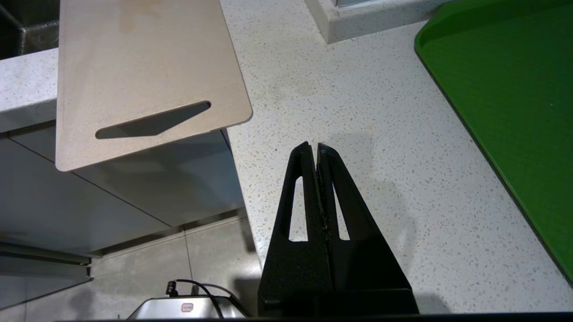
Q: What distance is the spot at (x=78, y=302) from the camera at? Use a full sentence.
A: The photo places the spot at (x=78, y=302) at a depth of 40.0 inches.
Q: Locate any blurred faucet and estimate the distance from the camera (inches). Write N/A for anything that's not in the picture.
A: N/A
